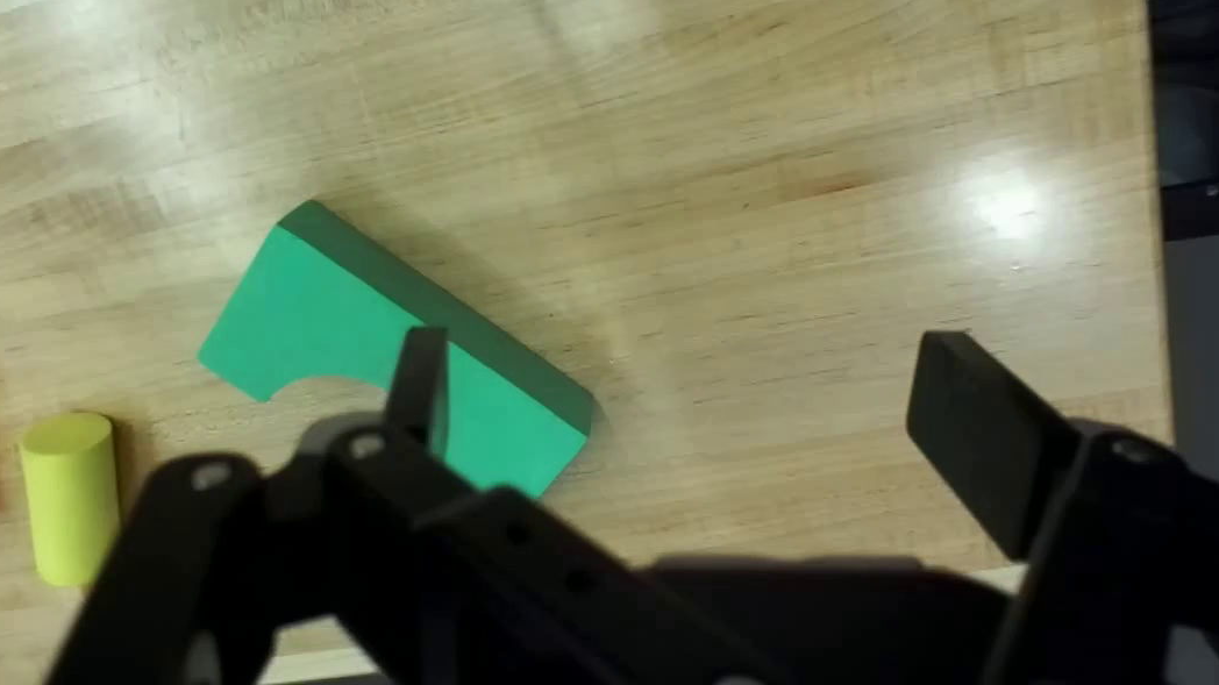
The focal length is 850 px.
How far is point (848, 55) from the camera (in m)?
0.32
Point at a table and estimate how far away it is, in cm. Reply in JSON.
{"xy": [770, 149], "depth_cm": 33.5}
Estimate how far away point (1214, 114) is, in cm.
76.7
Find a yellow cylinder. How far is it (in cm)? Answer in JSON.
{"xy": [73, 499], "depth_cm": 40.1}
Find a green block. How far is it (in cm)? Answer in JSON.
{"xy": [340, 313], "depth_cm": 34.5}
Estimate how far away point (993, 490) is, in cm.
13.4
